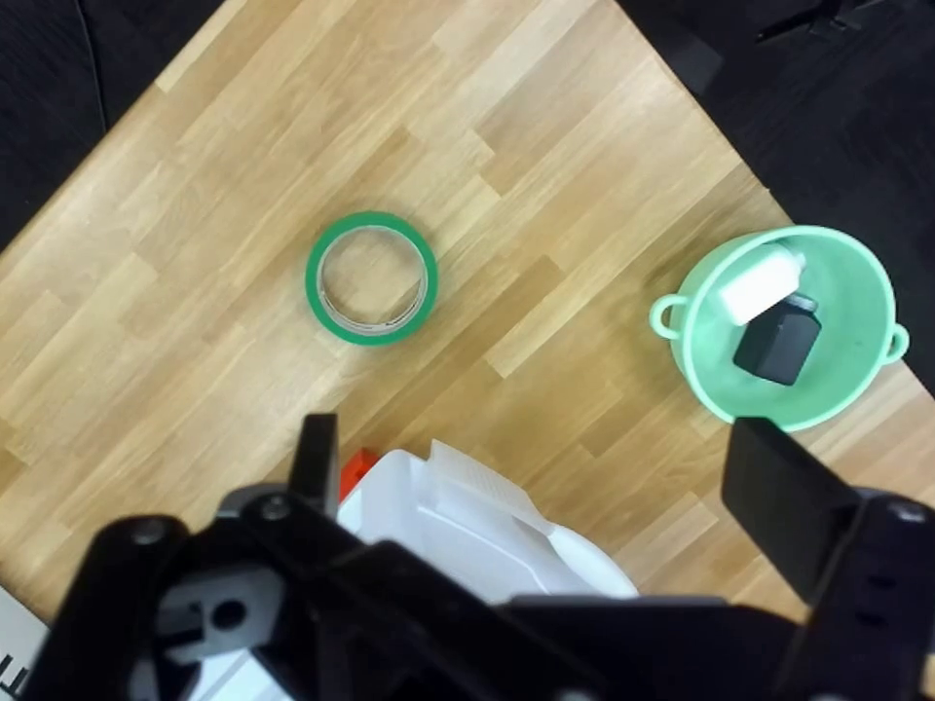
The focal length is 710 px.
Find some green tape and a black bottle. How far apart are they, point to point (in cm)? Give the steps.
Green tape: pixel (428, 277), depth ≈ 52.7 cm
Black bottle: pixel (778, 342), depth ≈ 54.0 cm
Gap in the image plane ≈ 27.0 cm
Depth gap = 54.0 − 52.7 = 1.3 cm
Straight-line distance = √(gap in the image plane² + depth gap²) = √(27.0² + 1.3²) = 27.0 cm
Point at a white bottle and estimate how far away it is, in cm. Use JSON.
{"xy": [758, 283], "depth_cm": 53.1}
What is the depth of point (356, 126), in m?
0.52
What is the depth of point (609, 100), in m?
0.53
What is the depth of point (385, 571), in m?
0.09
